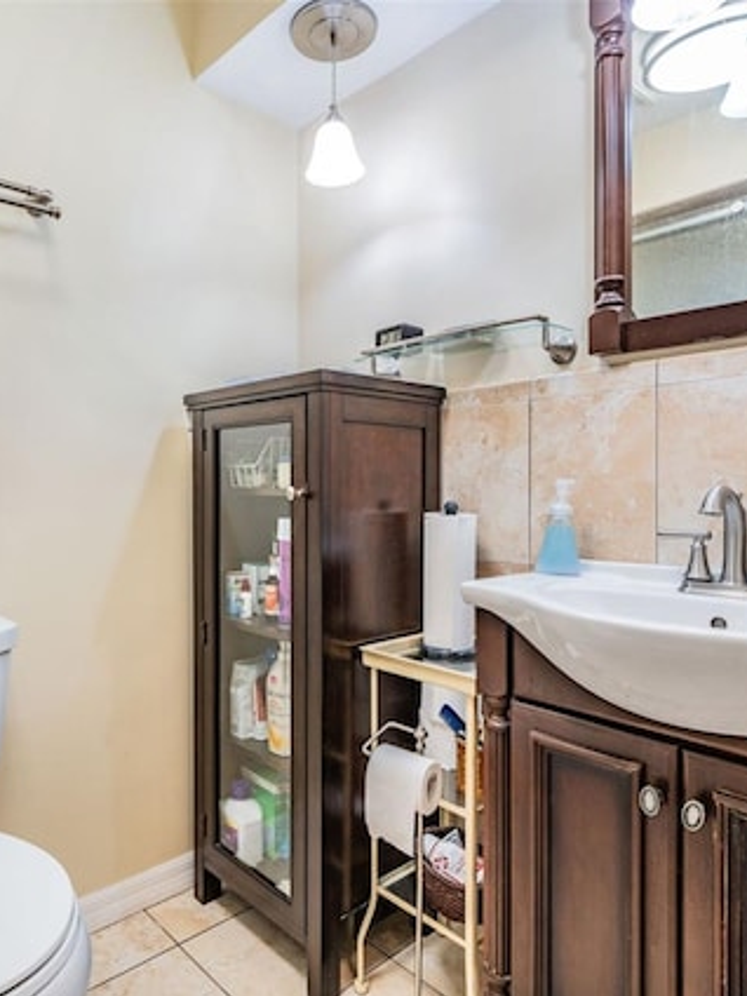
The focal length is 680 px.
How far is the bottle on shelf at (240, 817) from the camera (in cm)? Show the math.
Opposite edges: (240, 778), (244, 863)
Actual span: about 21.5 cm
Apparent span = sqrt((244 - 240)^2 + (863 - 778)^2) = 85 px
Depth = focal length * actual span / apparent span = 680 * 21.5 / 85 = 172.0 cm
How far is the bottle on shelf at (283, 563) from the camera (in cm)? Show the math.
Opposite edges: (283, 516), (283, 624)
Actual span: about 25.2 cm
Apparent span = 624 - 516 = 108 px
Depth = focal length * actual span / apparent span = 680 * 25.2 / 108 = 158.7 cm
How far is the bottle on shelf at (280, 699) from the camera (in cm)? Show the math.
Opposite edges: (279, 643), (279, 756)
Actual span: about 27.2 cm
Apparent span = 756 - 643 = 113 px
Depth = focal length * actual span / apparent span = 680 * 27.2 / 113 = 163.7 cm
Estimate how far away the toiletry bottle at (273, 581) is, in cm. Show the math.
Opposite edges: (273, 542), (275, 617)
Actual span: about 18.3 cm
Apparent span = sqrt((275 - 273)^2 + (617 - 542)^2) = 75 px
Depth = focal length * actual span / apparent span = 680 * 18.3 / 75 = 165.9 cm
